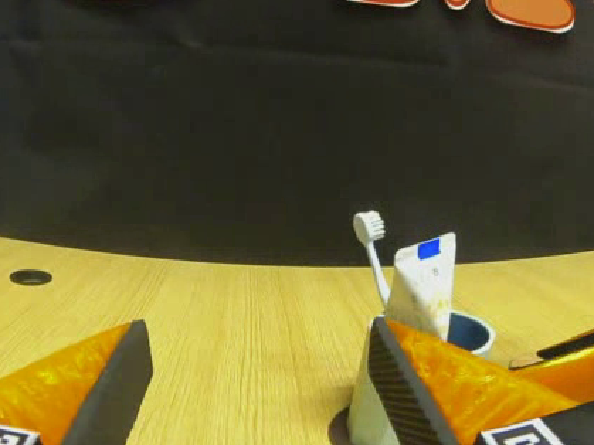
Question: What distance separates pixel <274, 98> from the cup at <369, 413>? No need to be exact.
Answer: 42 cm

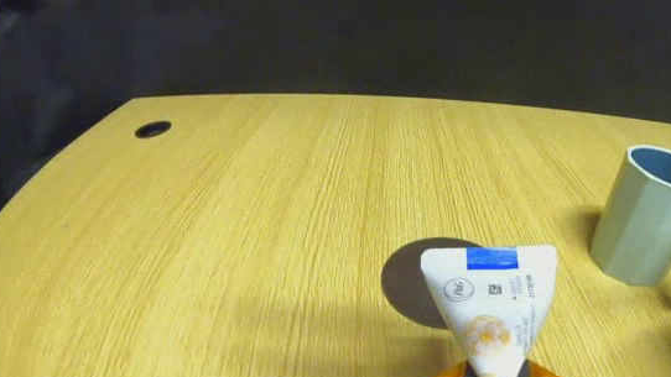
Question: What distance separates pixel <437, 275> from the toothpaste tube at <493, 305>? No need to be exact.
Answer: 2 cm

